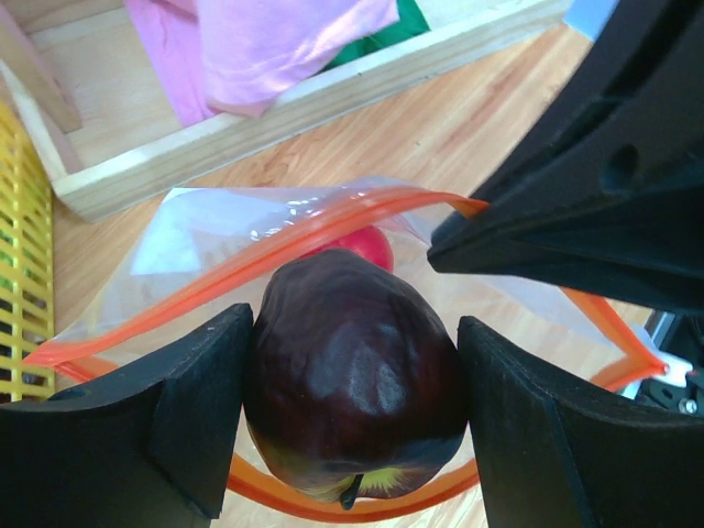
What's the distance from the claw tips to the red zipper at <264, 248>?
roughly 5.3 centimeters

